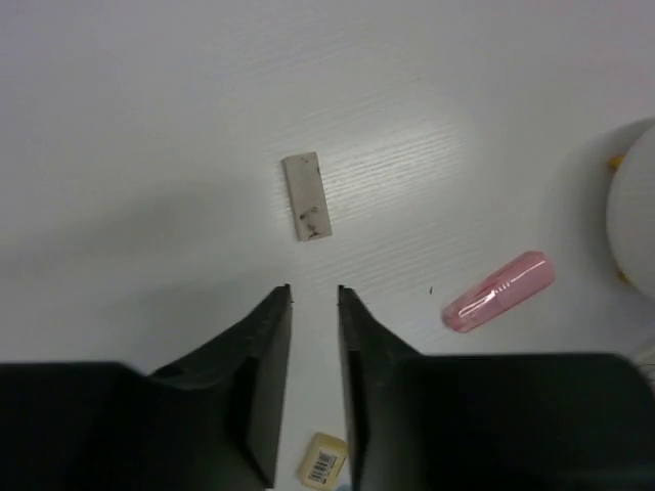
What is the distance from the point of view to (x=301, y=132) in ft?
0.84

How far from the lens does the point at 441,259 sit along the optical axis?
0.28 meters

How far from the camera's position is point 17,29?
0.22 m

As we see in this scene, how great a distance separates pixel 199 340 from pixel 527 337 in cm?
23.7

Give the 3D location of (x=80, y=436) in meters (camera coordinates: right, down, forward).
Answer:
(-0.019, 0.014, 0.030)

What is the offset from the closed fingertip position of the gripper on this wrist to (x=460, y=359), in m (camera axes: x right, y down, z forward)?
(0.018, -0.009, -0.115)

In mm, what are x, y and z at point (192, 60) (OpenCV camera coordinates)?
(-84, -112, 240)

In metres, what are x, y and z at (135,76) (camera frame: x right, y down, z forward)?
(-0.116, -0.100, 0.235)

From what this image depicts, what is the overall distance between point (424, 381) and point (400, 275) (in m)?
0.25

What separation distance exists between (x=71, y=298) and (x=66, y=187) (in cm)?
6.6

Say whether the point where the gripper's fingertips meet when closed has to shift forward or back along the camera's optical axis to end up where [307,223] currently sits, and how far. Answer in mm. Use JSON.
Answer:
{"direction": "forward", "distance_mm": 106}

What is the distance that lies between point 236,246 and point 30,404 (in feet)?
0.74

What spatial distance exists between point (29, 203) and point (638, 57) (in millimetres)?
427

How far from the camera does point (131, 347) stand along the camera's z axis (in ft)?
0.81

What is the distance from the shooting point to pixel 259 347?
0.09 metres

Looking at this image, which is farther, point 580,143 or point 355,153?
point 580,143

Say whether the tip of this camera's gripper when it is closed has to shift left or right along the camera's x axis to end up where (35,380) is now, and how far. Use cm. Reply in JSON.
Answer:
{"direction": "left", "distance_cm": 1.8}

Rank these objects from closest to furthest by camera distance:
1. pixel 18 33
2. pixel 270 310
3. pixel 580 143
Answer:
pixel 270 310
pixel 18 33
pixel 580 143

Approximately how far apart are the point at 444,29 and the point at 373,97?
0.07m

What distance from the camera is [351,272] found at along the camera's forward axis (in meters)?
0.27

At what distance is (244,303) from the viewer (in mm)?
258

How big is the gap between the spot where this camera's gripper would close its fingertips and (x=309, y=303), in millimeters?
119

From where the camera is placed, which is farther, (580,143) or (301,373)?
(580,143)

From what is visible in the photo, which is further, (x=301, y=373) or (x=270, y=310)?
(x=301, y=373)

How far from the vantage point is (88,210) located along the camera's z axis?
23.6cm

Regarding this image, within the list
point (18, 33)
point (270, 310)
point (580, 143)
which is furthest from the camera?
point (580, 143)

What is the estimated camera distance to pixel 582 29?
0.946 ft
